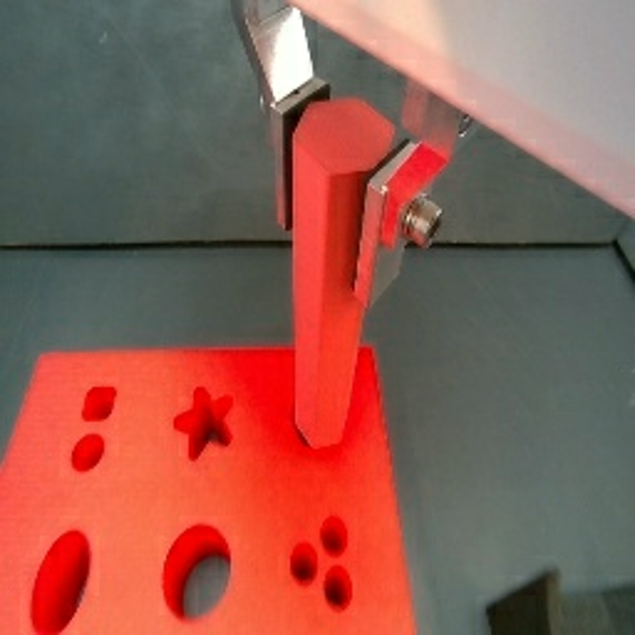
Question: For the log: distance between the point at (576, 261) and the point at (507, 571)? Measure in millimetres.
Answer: Best guess: 272 mm.

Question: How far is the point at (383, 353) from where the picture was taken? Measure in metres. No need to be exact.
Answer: Roughly 0.34 m.

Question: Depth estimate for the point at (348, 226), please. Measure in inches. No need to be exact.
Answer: That's 5 in.

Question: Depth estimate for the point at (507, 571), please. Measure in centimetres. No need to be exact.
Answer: Its depth is about 26 cm.

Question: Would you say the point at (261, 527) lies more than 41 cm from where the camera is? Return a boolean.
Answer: false

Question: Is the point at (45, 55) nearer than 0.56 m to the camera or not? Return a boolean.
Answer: true

